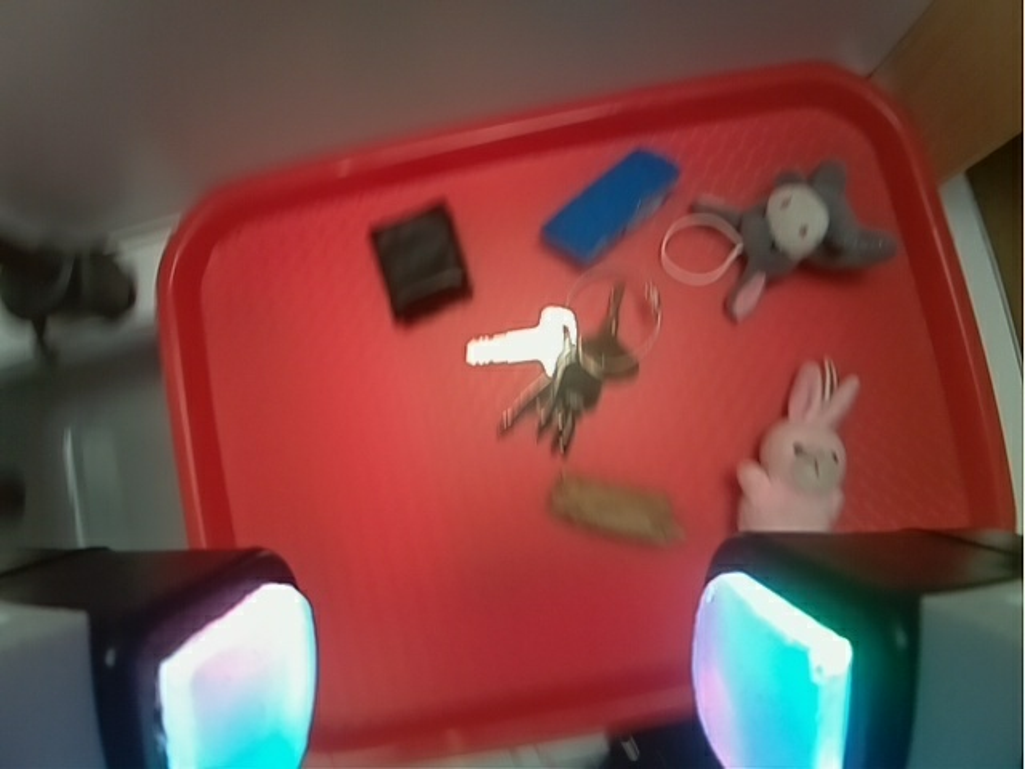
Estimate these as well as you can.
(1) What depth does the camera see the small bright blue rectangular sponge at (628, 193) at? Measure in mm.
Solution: ~258 millimeters.
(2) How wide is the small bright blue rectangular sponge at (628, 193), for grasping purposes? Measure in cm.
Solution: ~3 centimeters.
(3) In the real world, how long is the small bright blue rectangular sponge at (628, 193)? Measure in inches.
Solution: ~3 inches.
